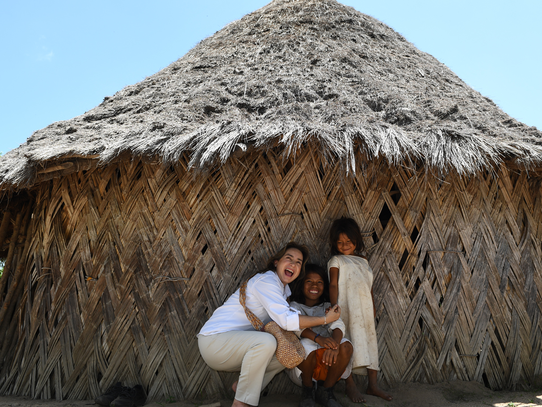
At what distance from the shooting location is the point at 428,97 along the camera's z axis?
4259 mm

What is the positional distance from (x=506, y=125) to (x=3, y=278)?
5193mm

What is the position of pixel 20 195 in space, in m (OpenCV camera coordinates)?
(-2.71, -0.09, 4.48)

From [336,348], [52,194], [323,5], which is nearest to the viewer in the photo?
[336,348]

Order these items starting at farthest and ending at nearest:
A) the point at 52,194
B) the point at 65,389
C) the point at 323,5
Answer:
the point at 323,5
the point at 52,194
the point at 65,389

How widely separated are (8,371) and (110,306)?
136cm

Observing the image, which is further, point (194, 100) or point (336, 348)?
point (194, 100)

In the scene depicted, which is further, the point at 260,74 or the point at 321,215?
the point at 260,74

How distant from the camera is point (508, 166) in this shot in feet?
11.8

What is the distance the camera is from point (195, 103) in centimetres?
401

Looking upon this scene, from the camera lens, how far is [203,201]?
3398mm

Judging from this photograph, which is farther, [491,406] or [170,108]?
[170,108]

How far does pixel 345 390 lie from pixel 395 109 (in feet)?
7.96

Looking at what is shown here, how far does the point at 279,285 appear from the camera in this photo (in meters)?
2.76

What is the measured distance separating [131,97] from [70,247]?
1914mm

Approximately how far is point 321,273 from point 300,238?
13.6 inches

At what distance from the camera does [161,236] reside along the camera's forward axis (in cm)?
339

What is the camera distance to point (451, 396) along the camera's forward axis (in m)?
3.08

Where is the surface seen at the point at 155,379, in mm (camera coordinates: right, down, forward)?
(-871, 1331, 3130)

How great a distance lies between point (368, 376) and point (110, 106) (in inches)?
148

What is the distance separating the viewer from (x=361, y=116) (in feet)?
12.0

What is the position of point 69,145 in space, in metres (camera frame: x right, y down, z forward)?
(-1.72, -0.49, 3.53)

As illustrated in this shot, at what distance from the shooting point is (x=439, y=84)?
15.6 ft
